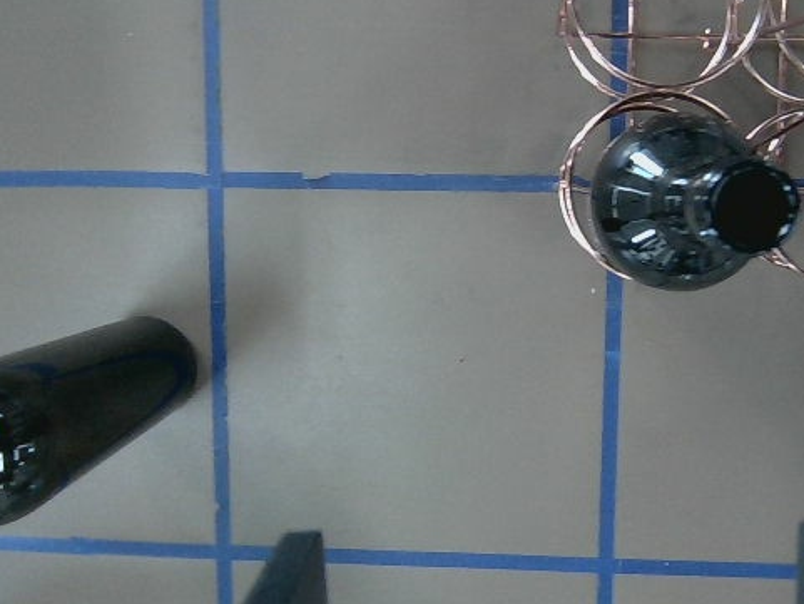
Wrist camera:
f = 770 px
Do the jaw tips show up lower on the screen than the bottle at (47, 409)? Yes.
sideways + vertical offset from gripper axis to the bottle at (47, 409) Move 212 mm left and 25 mm down.
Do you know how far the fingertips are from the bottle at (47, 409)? Distance is 279 mm.
